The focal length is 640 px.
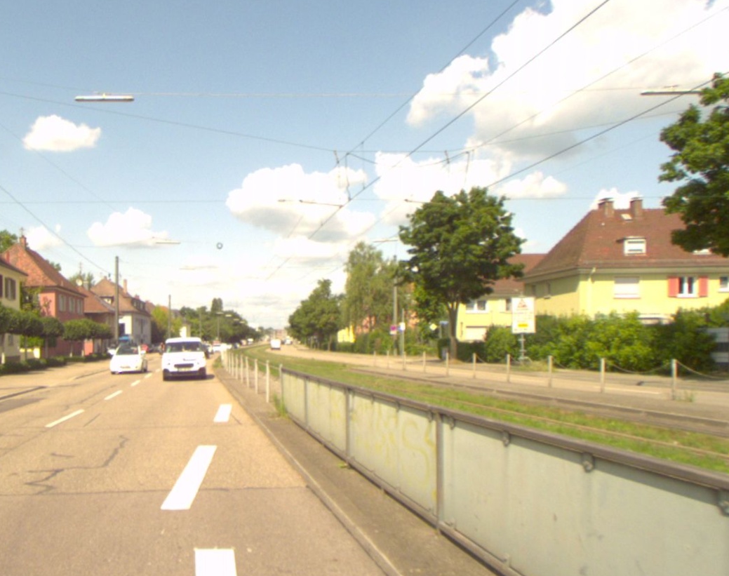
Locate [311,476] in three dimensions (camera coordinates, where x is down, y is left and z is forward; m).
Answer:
(2.26, 0.68, 7.66)

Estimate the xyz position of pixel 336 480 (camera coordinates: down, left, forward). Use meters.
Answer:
(2.23, 0.38, 7.44)

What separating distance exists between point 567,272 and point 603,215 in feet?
20.6

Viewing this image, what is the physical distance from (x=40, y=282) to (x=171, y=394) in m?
39.7

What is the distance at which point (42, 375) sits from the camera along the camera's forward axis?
29020 millimetres

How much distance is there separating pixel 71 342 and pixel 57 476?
5474 cm

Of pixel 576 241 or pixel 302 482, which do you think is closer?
pixel 302 482

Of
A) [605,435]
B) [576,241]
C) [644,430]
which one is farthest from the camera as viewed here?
[576,241]

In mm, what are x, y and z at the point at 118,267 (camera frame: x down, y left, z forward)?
(-2447, 26273, 64430)

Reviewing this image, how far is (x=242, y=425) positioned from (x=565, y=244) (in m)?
45.5

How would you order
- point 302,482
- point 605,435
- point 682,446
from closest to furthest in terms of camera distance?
point 302,482, point 682,446, point 605,435

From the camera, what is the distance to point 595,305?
4922 centimetres

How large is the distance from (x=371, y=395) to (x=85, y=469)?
15.4m

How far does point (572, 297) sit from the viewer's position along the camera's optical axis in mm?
50259

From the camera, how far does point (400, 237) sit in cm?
4945

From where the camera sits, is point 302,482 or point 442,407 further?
point 442,407

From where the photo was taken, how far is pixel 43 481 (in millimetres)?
6943

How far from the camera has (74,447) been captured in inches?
369

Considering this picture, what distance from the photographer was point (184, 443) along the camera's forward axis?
32.3ft

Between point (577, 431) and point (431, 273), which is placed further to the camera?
point (431, 273)

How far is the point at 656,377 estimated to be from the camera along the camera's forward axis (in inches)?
1313

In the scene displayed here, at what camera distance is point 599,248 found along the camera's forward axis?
51284 millimetres

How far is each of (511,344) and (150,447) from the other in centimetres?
3806
